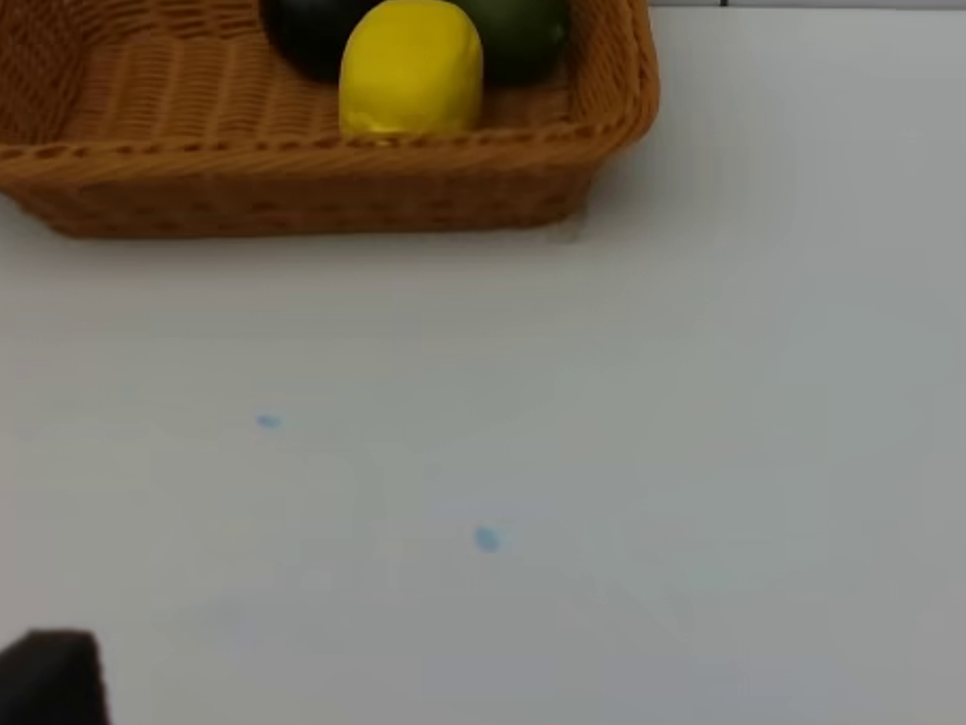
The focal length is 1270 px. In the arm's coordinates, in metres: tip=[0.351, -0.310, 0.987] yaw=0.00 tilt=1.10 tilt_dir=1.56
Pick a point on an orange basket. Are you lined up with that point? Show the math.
Orange basket: pixel (284, 191)
Where the gripper would land if lowered vertically: below the image
Error right in the image ~ -0.108 m
Error up in the image ~ 0.326 m
Image right, in the arm's axes = (cos(yaw), sin(yaw)) = (cos(0.00), sin(0.00)) = (1.000, 0.000)
Image up, in the arm's axes = (-sin(yaw), cos(yaw)) = (0.000, 1.000)
Move = error right * image right + error up * image up = -0.108 * (1.000, 0.000) + 0.326 * (0.000, 1.000) = (-0.108, 0.326) m
New position = tip + move = (0.351, -0.310) + (-0.108, 0.326) = (0.243, 0.016) m
Length of the move = sqrt((-0.108)**2 + 0.326**2) = 0.343 m
Lined up (within 0.02 m)? 0.343 >= 0.02, so no
